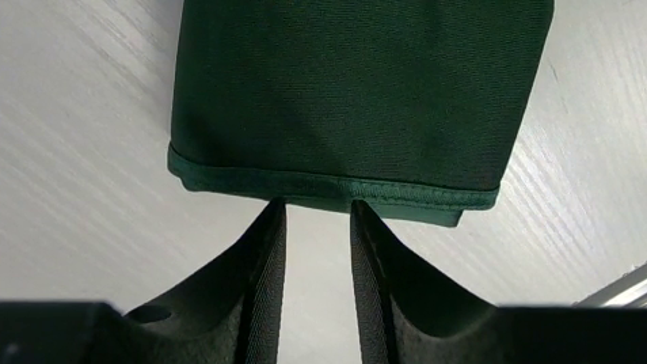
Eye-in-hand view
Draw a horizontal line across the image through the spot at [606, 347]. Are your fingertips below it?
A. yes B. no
B.

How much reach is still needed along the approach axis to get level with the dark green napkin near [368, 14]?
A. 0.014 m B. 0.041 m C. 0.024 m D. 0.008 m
C.

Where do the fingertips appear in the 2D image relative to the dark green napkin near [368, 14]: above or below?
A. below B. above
A.

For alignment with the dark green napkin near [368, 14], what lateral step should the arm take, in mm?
Right by 13 mm.

